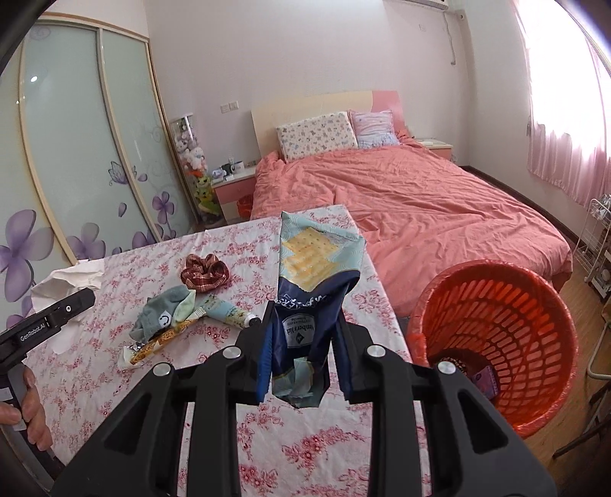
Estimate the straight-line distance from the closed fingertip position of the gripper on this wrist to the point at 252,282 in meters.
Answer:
0.248

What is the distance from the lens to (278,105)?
76.38 inches

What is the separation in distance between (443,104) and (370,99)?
3.357 ft

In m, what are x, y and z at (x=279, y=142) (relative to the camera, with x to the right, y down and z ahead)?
(-0.222, -0.958, 1.963)

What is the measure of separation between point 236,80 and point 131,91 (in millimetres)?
1025

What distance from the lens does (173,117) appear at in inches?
73.81

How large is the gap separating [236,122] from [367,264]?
224.5 cm

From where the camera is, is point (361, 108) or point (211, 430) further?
point (361, 108)

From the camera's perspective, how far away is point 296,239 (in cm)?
13.3

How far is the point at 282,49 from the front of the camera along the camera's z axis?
1.665 m

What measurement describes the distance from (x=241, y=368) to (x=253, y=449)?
16.9 cm

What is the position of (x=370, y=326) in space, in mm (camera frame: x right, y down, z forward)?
(78, 91, 260)

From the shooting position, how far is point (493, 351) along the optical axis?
0.336 metres

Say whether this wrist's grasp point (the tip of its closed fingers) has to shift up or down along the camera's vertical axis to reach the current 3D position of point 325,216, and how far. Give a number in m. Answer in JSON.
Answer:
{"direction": "up", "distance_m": 0.107}

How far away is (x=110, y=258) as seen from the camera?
55.5cm

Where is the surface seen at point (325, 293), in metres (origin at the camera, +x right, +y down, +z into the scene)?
(0.010, 0.021, 0.110)

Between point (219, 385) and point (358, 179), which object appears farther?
point (358, 179)

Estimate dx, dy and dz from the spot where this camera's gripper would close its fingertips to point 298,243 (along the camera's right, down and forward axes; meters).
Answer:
(-0.004, -0.040, 0.003)

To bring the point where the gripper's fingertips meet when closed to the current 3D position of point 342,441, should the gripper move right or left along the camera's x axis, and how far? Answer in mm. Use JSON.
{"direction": "right", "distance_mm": 33}

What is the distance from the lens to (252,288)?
0.351 m

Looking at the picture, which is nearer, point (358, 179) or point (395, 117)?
point (358, 179)

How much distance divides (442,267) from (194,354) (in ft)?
2.242

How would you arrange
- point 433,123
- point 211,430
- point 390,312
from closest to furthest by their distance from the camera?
point 211,430 < point 390,312 < point 433,123

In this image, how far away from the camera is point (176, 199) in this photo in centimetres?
208.9

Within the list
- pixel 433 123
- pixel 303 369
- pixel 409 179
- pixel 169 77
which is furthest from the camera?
pixel 433 123

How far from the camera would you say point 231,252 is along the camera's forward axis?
0.443 meters

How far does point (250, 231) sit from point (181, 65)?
237.7cm
